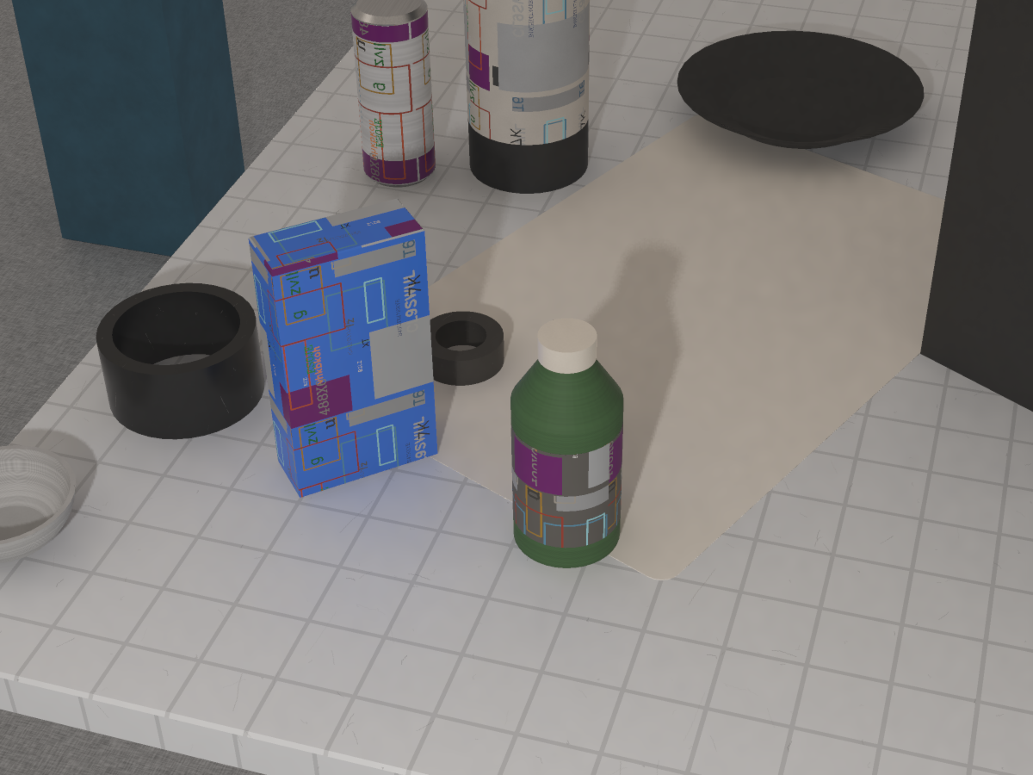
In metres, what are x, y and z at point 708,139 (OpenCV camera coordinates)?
(0.145, -0.187, 1.274)

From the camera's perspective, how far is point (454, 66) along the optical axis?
137.9 centimetres

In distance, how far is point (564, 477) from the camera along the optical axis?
0.867 m

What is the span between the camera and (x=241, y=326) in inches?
39.66

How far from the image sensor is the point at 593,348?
844 millimetres

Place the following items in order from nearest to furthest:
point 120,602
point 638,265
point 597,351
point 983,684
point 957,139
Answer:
point 983,684, point 120,602, point 957,139, point 597,351, point 638,265

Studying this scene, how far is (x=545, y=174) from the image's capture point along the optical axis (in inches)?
47.60

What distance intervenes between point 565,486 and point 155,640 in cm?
22.6

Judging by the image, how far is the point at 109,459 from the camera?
38.81 inches

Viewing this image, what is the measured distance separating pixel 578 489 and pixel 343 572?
139 millimetres

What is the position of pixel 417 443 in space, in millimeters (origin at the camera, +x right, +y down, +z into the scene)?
(-57, 33, 971)

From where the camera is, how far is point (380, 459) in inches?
38.01

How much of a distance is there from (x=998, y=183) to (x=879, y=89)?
1.240ft

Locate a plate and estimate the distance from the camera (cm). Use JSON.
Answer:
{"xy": [800, 88], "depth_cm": 132.9}

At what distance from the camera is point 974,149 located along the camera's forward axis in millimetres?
954

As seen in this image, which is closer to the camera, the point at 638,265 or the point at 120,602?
the point at 120,602

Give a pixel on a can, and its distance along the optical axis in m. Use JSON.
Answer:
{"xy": [394, 90], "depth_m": 1.175}

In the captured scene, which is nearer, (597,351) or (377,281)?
(377,281)

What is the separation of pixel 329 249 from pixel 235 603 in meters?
0.193
